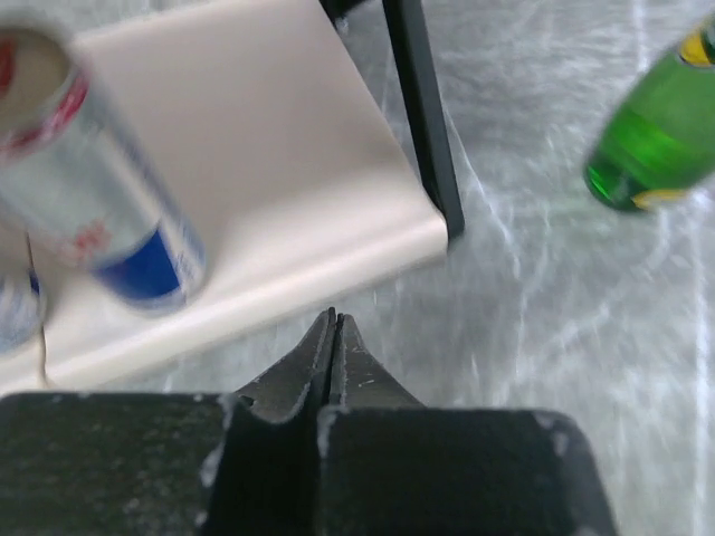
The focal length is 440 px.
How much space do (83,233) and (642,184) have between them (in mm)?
294

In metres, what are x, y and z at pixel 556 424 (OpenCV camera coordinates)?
(0.015, 0.012, 0.033)

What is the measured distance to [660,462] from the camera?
0.23 metres

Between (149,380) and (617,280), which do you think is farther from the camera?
(617,280)

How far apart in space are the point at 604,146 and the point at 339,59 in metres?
0.19

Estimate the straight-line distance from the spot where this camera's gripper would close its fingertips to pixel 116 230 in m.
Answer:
0.09

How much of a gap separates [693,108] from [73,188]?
27.4 cm

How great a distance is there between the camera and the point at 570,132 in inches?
12.52

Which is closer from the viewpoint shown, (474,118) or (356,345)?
(356,345)

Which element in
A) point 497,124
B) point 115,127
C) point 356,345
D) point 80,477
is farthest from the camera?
point 497,124

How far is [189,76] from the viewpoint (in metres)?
0.30

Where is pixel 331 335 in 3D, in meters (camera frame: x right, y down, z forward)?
(-0.007, 0.018, 0.120)

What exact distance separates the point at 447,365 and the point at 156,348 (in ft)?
0.53

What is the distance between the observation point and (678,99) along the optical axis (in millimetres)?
217

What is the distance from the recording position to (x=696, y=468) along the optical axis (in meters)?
0.23

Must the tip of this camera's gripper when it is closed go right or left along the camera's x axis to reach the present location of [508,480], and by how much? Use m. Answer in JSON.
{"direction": "right", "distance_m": 0.016}

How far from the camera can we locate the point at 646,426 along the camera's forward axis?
239 mm

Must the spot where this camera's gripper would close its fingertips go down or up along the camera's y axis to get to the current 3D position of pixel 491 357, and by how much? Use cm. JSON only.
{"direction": "down", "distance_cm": 3.3}

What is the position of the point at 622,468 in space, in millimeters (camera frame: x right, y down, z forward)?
(142, 106, 231)

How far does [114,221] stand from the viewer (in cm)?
16.4

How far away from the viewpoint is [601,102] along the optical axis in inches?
12.98

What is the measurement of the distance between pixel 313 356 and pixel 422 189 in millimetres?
186

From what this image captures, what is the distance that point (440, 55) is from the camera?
0.35 metres

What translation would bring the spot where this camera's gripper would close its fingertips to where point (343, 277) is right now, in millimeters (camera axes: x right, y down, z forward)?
(-1, -14, 102)

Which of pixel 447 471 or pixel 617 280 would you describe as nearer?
pixel 447 471

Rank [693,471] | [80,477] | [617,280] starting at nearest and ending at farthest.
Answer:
[80,477] → [693,471] → [617,280]

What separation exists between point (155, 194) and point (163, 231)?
0.060ft
